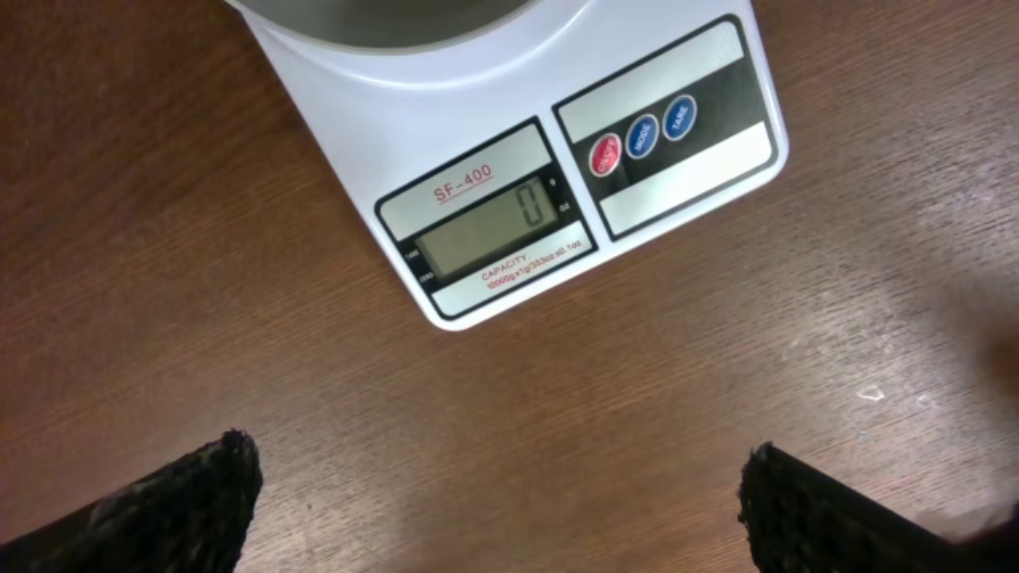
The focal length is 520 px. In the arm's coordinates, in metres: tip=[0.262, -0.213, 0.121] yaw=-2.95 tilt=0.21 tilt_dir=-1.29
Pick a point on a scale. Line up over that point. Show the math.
Scale: pixel (538, 128)
Going straight down, the gripper lands at: (513, 300)
Error right in the picture: about 0.008 m
Error up in the picture: about 0.066 m
Picture right, in the arm's axes = (cos(yaw), sin(yaw)) = (cos(-2.95), sin(-2.95)) = (-0.982, -0.190)
Picture up, in the arm's axes = (-sin(yaw), cos(yaw)) = (0.190, -0.982)
Move = error right * picture right + error up * picture up = 0.008 * (-0.982, -0.190) + 0.066 * (0.190, -0.982) = (0.005, -0.066) m
Target = tip + move = (0.262, -0.213) + (0.005, -0.066) = (0.267, -0.279) m
Length of the move = sqrt(0.005^2 + (-0.066)^2) = 0.066 m
Lined up before the move (within 0.02 m)? 0.066 >= 0.02, so no
